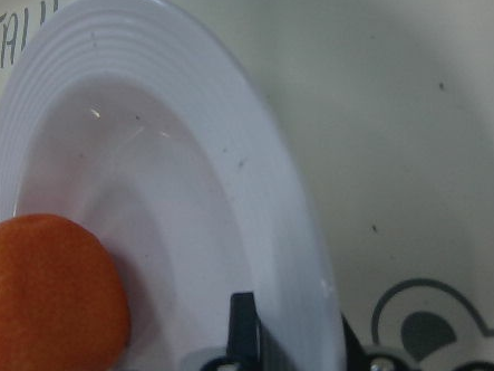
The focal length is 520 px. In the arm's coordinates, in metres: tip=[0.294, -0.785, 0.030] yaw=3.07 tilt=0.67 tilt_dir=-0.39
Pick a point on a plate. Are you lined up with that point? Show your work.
Plate: at (133, 130)
Spot straight below the gripper: (283, 325)
Error right in the image ~ -0.063 m
Error up in the image ~ 0.065 m
Image right, in the arm's axes = (cos(yaw), sin(yaw)) = (cos(3.07), sin(3.07)) = (-0.997, 0.072)
Image up, in the arm's axes = (-sin(yaw), cos(yaw)) = (-0.072, -0.997)
Move = error right * image right + error up * image up = -0.063 * (-0.997, 0.072) + 0.065 * (-0.072, -0.997) = (0.058, -0.069) m
New position = tip + move = (0.294, -0.785) + (0.058, -0.069) = (0.352, -0.854) m
Length of the move = sqrt(0.058**2 + (-0.069)**2) = 0.090 m
Lined up (within 0.02 m)? 0.090 >= 0.02, so no
